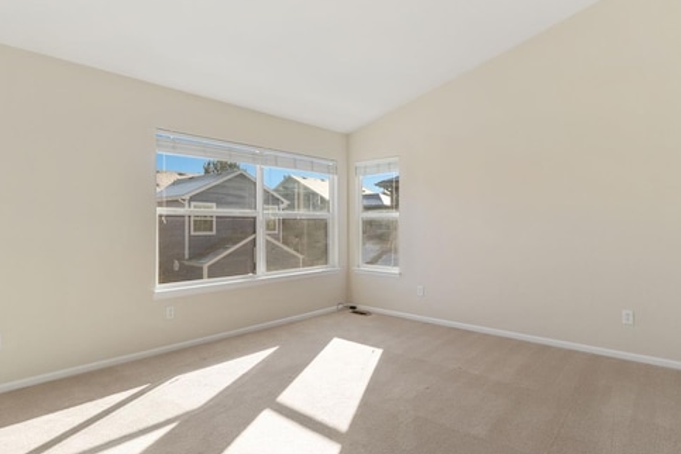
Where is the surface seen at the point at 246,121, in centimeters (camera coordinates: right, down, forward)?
(-101, -113, 410)

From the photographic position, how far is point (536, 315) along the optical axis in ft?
12.1

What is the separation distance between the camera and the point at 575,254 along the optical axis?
348 cm

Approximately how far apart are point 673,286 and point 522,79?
2267 mm

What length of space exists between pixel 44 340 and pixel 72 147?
1471 millimetres

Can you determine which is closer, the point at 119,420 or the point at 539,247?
the point at 119,420

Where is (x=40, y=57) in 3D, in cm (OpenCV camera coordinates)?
(-221, -125, 284)

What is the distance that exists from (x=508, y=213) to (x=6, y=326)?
14.1 ft

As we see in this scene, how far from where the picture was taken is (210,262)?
392cm

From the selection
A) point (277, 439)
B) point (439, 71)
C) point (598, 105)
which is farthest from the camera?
point (439, 71)

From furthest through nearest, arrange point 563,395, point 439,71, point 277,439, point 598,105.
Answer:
1. point 439,71
2. point 598,105
3. point 563,395
4. point 277,439

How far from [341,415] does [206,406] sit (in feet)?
2.91

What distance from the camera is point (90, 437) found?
2157 mm

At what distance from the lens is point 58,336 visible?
2.95m

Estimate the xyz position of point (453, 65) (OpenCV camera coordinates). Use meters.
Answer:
(1.19, -1.69, 3.93)

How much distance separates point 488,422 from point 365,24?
9.90 ft

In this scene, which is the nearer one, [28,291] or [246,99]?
[28,291]

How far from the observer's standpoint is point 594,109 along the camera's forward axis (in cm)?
335

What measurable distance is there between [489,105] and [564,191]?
46.2 inches

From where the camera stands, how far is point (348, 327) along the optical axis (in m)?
4.27

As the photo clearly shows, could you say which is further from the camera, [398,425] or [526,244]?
[526,244]

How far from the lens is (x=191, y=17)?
2.70 m

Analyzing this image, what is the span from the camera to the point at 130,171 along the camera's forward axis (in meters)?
3.30
